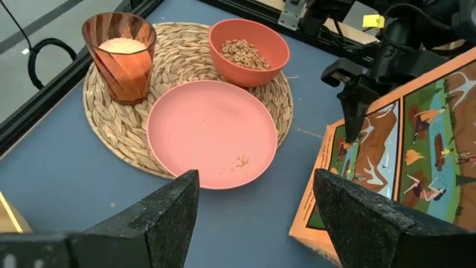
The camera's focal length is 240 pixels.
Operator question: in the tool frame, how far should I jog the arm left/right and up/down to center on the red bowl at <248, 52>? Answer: 0.5 cm to the right and 4.9 cm up.
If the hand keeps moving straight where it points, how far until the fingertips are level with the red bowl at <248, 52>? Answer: Approx. 40.3 cm.
